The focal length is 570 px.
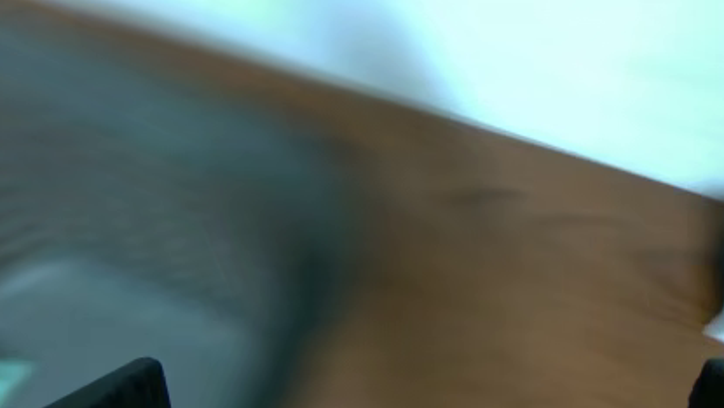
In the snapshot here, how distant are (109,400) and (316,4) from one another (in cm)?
48.0

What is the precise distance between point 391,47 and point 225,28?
173mm

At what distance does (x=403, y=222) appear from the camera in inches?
21.86

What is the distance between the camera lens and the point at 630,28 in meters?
0.435

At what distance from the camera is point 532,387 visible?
489mm

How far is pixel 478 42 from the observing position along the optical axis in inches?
19.54

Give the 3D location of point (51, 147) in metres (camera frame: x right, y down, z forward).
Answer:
(-0.284, -0.053, 0.554)

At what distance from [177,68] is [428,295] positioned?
13.90 inches

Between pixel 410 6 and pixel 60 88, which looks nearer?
pixel 410 6

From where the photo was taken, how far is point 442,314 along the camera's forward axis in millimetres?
516

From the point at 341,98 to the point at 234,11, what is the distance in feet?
0.449

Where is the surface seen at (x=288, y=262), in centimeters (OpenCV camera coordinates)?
(-6.4, 5.3, 52.8)

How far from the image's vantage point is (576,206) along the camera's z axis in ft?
1.897

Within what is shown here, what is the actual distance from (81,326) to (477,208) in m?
0.359

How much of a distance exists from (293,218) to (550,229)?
257mm

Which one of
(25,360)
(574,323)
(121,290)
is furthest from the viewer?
(574,323)

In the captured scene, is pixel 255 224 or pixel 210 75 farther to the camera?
pixel 210 75

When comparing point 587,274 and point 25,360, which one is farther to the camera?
point 587,274

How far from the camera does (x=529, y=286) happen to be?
0.533 metres

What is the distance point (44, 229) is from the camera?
20.15 inches

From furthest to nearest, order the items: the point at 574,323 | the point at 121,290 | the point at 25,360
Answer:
the point at 574,323, the point at 121,290, the point at 25,360

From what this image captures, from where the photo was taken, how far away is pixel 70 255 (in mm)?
498

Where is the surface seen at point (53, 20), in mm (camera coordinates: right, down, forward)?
(-322, -194, 627)
